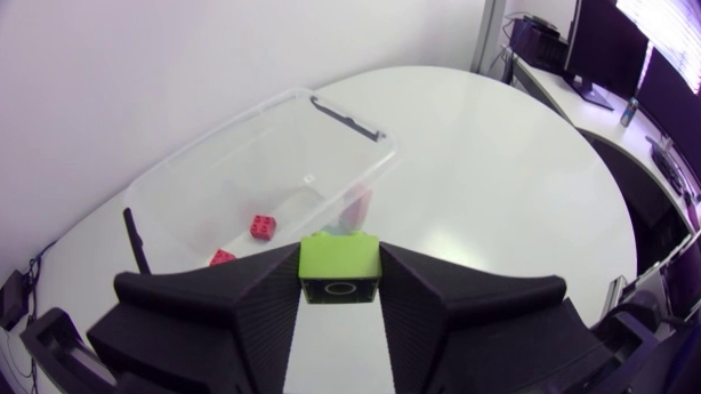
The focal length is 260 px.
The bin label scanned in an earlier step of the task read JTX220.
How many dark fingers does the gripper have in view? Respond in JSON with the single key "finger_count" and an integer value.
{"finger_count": 2}
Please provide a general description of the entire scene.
A dark two-fingered gripper holds a light green block above a white table with a rounded edge. A translucent plastic bin with dark handles rests on the table and contains red studded bricks. A white wall stands behind the table, and a desk with computer monitors is visible to the right.
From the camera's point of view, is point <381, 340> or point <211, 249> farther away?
point <211, 249>
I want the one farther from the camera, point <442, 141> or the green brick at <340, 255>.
point <442, 141>
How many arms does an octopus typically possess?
An octopus typically possesses eight arms.
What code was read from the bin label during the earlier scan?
The code read from the bin label was JTX220.
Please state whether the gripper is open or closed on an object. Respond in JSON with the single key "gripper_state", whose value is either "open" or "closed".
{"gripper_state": "closed"}
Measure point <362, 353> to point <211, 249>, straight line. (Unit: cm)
26.6
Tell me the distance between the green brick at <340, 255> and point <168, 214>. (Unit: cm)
28.4
